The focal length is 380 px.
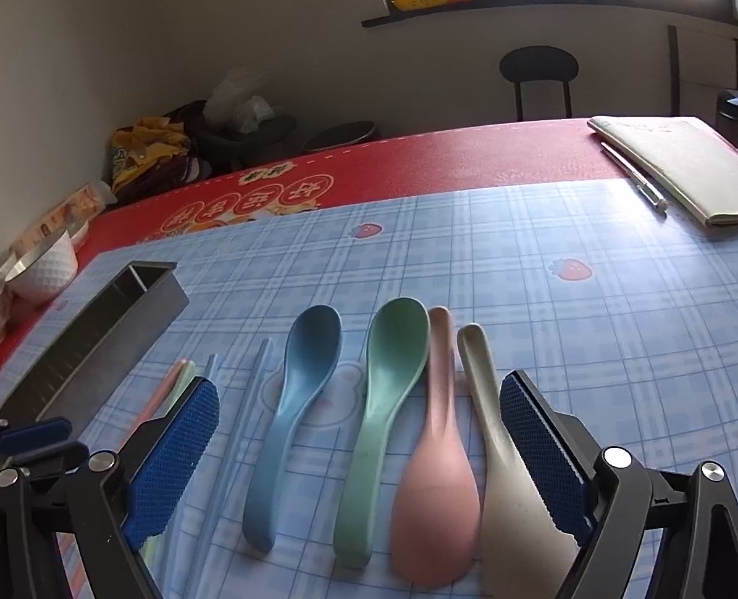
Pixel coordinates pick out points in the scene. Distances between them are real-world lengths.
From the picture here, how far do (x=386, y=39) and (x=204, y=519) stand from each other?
124.7 cm

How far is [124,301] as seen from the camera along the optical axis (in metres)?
0.337

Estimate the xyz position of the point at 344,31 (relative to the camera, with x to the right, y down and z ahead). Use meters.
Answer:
(-0.069, -0.845, 0.991)

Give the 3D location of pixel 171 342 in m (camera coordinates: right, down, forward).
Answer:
(-0.164, 0.038, 0.288)

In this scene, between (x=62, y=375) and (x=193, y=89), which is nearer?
(x=62, y=375)

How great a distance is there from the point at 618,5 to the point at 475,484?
1.363 meters

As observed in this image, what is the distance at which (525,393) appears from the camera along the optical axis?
0.098 m

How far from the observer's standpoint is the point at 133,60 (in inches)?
37.19

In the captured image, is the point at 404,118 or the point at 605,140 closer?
the point at 605,140

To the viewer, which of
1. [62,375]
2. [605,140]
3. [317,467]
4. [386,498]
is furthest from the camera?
[605,140]

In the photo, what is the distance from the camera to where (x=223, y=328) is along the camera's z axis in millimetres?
285

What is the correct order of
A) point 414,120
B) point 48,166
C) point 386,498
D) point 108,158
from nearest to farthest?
1. point 386,498
2. point 48,166
3. point 108,158
4. point 414,120

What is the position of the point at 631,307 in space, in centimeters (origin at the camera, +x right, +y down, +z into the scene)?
(16.1, 0.7, 19.5)

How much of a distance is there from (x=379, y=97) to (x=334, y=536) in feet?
4.068

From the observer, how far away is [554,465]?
77 mm

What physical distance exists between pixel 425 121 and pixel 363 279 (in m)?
1.048

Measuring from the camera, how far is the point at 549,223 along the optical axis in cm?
27.9

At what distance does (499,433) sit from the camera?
16.0 cm

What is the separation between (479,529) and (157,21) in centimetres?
165.4

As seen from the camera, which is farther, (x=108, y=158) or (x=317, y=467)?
(x=108, y=158)

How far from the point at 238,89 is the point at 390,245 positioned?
975 millimetres

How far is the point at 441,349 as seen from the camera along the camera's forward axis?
0.204 metres

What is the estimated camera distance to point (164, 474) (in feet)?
0.243
